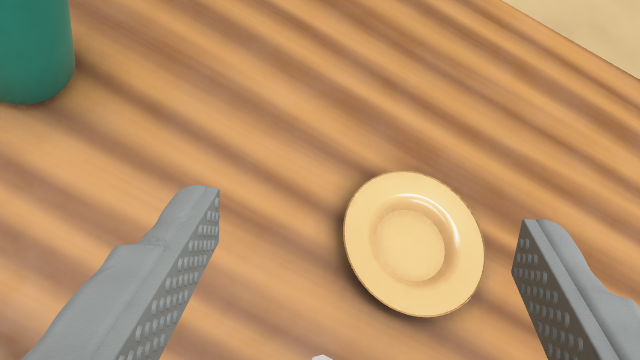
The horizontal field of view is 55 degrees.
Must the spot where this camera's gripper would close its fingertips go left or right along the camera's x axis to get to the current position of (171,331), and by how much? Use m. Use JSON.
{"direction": "left", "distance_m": 0.044}

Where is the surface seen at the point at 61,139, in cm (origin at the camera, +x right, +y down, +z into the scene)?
(-17.3, -2.7, 41.0)

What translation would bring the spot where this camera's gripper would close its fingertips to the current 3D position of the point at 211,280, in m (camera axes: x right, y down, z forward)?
(-0.083, 0.052, 0.231)

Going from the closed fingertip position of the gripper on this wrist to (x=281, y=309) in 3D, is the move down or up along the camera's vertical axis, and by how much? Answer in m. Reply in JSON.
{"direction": "down", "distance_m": 0.072}

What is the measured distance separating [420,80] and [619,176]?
0.649 feet

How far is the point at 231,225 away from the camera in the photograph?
418mm

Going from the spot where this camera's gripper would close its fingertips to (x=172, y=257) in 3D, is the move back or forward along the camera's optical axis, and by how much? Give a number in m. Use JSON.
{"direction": "back", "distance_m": 0.039}

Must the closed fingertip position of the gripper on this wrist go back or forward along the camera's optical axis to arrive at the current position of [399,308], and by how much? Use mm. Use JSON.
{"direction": "forward", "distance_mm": 244}

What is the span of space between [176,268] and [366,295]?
308 mm

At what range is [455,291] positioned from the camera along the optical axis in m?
0.429

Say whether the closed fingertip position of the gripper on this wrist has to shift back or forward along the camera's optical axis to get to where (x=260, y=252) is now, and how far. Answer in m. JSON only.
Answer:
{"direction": "forward", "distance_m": 0.248}

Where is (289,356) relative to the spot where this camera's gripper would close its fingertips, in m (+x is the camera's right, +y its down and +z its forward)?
(-0.032, 0.099, 0.224)

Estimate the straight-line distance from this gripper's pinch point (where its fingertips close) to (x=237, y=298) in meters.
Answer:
0.248

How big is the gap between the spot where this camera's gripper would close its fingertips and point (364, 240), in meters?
0.261

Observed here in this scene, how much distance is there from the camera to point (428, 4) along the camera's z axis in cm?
56.4

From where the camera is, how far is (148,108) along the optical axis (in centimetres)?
43.8

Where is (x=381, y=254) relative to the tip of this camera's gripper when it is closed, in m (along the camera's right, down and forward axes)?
(0.031, 0.039, 0.268)

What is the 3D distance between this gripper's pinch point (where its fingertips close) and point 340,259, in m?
0.266

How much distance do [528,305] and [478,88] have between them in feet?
1.359

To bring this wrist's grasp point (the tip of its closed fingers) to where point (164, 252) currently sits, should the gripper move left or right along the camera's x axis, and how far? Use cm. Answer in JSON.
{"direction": "left", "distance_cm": 4.6}
